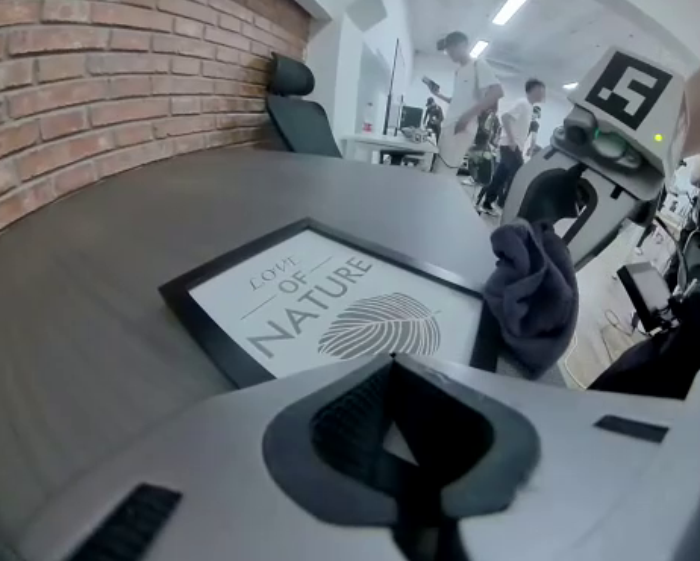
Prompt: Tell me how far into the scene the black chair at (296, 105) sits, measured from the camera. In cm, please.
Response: Approximately 83.1cm.

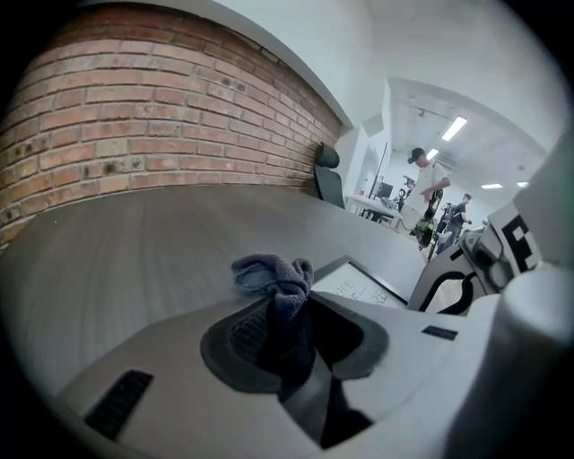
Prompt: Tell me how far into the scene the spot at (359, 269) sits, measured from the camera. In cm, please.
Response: Approximately 21.4cm.

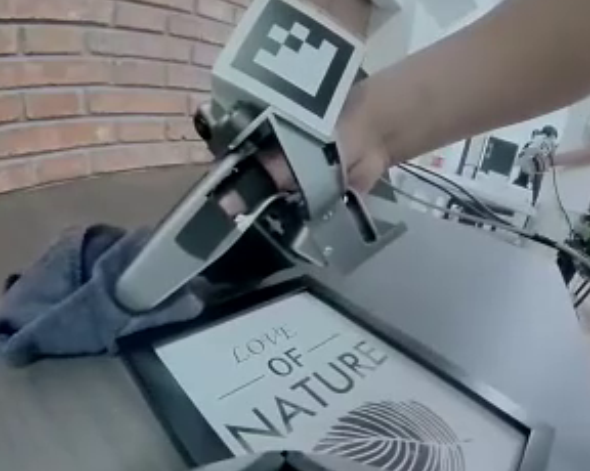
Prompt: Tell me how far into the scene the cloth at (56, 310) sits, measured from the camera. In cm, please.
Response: Approximately 13.4cm.

